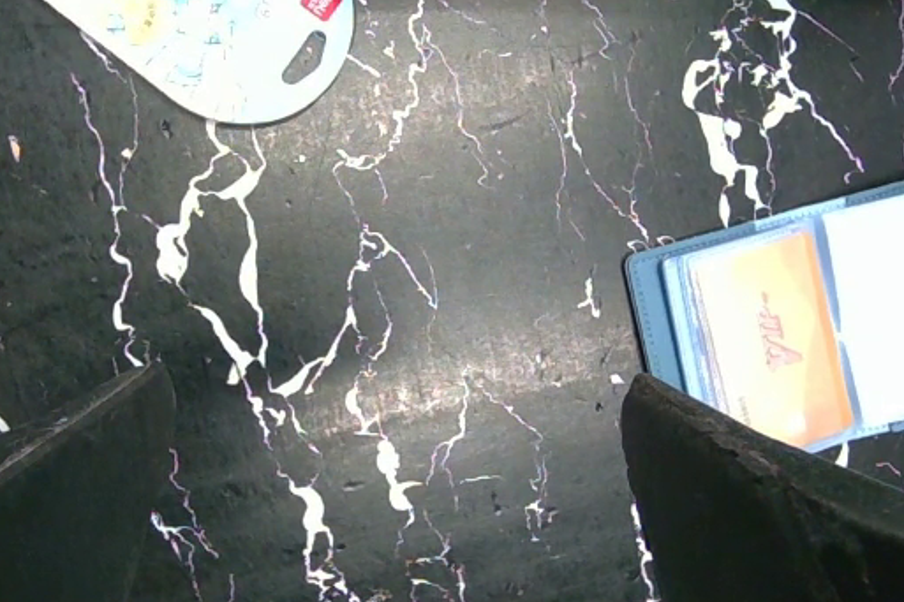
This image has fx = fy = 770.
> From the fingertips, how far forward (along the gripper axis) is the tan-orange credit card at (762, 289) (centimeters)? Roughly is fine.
About 11 centimeters.
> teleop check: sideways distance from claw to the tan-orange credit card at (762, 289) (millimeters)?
146 millimeters right.
